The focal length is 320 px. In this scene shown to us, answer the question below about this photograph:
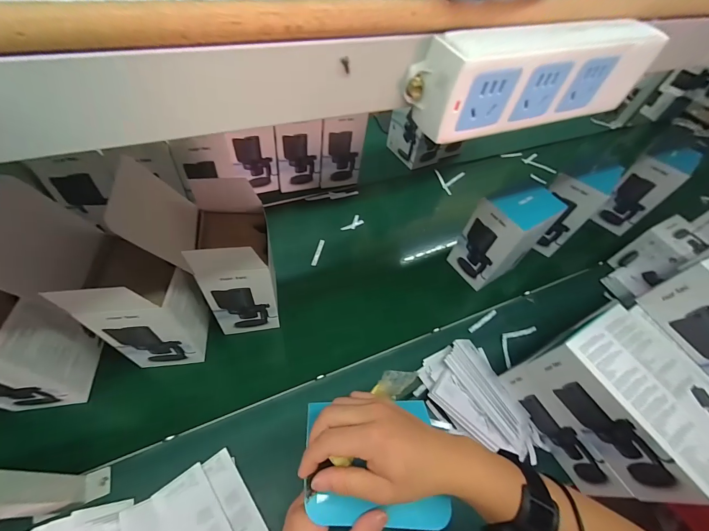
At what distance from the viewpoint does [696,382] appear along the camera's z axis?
0.47 m

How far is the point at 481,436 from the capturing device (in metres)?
0.59

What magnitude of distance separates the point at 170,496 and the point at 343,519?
376 mm

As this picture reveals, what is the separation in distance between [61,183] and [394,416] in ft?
2.48

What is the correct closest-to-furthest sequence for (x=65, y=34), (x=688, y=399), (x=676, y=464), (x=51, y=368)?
(x=65, y=34) < (x=676, y=464) < (x=688, y=399) < (x=51, y=368)

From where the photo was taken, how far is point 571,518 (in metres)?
0.28

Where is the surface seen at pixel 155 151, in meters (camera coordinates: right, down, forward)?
(-0.395, -0.226, 0.629)

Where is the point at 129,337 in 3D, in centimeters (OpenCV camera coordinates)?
(-36.9, 11.9, 52.3)

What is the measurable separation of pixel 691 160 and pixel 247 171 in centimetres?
115.1

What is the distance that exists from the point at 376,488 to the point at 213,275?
37.9 cm

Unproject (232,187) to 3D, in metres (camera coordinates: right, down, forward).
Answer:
(-0.215, -0.137, 0.560)

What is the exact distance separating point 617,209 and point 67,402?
4.602 feet

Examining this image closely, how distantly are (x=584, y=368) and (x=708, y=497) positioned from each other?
6.98 inches

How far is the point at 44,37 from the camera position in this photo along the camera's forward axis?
0.372 ft

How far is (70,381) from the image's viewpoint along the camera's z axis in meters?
0.55

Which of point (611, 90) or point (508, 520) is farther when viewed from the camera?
point (508, 520)

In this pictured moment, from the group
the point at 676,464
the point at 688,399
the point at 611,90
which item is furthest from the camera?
the point at 688,399

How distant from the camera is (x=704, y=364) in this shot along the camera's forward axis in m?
0.48

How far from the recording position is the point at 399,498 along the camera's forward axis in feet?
0.86

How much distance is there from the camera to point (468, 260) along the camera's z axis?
31.12 inches

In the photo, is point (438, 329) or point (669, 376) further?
point (438, 329)

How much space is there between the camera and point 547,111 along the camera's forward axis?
215 millimetres
